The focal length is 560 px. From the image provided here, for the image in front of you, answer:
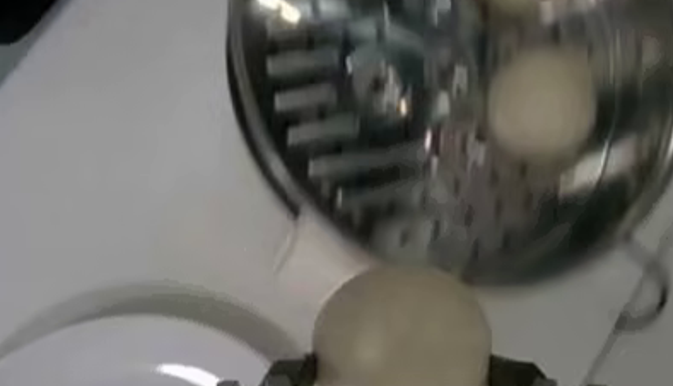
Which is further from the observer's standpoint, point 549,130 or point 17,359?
point 17,359

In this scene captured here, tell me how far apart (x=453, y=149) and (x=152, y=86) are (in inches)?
10.82

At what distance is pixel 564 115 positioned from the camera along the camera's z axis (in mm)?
367

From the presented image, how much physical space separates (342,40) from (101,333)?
30.5 cm

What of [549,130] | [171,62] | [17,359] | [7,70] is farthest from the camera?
[7,70]

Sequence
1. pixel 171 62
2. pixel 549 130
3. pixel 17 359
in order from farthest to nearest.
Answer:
pixel 171 62
pixel 17 359
pixel 549 130

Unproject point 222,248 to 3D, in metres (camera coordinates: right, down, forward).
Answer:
(-0.100, 0.050, 0.503)

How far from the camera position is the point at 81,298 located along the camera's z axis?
478 millimetres

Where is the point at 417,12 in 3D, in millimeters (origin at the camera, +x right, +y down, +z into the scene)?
(57, -124, 396)

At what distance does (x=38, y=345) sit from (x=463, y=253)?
1.115 ft

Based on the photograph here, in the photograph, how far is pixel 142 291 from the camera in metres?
0.488

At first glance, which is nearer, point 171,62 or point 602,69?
point 602,69

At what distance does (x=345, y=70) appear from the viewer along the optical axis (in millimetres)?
385

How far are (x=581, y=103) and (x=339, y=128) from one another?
165 millimetres

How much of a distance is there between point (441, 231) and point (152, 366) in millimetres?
271

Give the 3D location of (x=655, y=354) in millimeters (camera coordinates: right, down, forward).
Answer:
(346, 175, 571)

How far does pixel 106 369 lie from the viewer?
465mm

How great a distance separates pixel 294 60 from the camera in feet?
1.239

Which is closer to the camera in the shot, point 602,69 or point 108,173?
point 602,69

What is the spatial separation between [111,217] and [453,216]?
291mm

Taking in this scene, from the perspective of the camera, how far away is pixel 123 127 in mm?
500

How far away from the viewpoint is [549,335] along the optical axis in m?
0.557

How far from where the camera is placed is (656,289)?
1.914 ft
